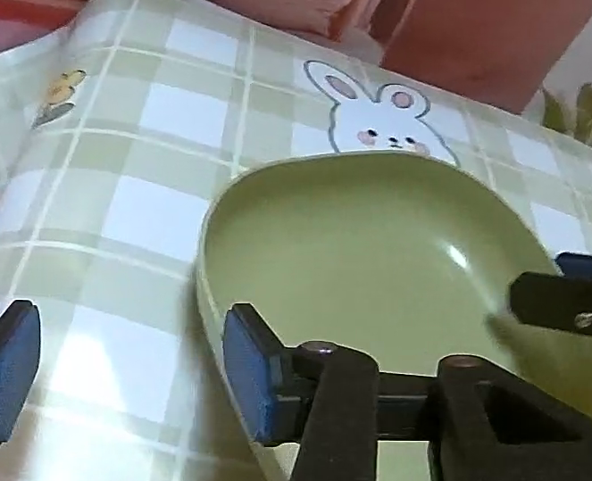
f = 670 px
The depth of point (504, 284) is 10.2 in.
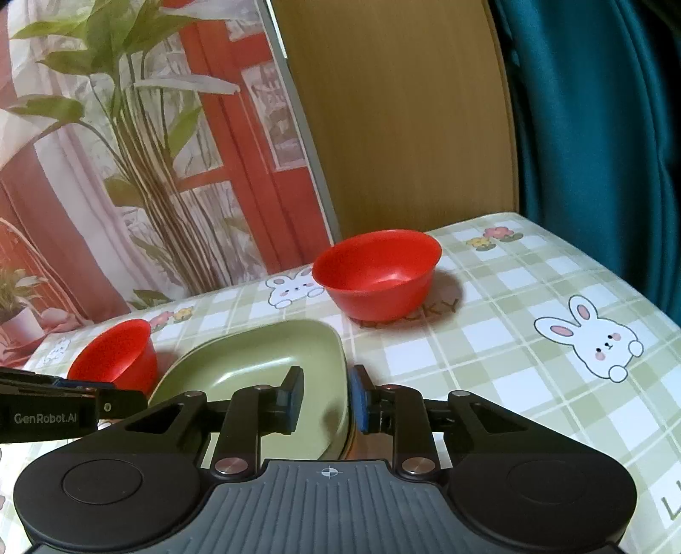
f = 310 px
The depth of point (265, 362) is 8.8 in.
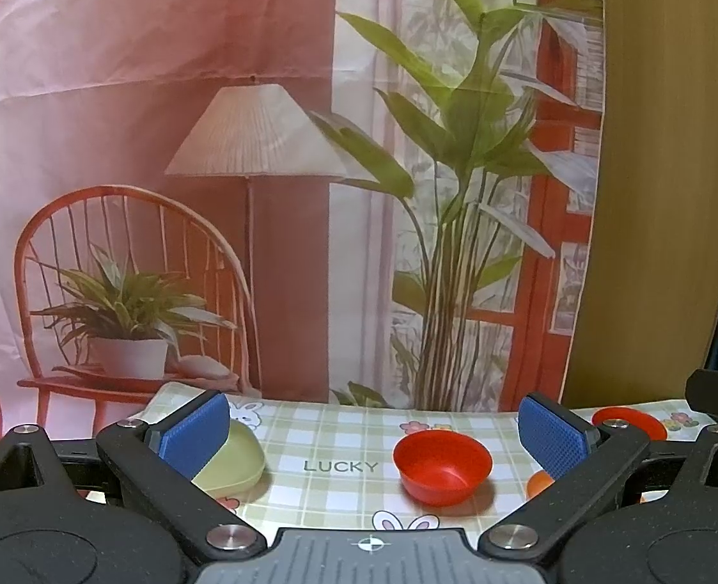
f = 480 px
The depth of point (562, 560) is 2.1 in.
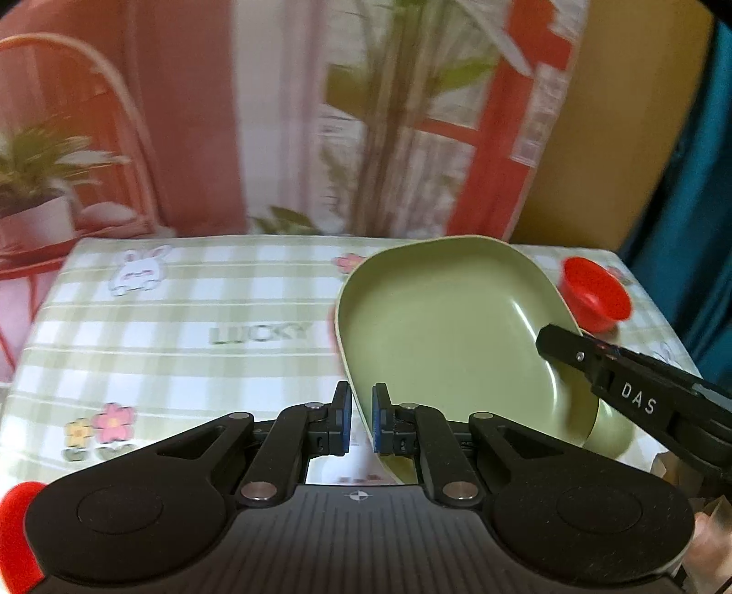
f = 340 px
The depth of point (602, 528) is 1.5 in.
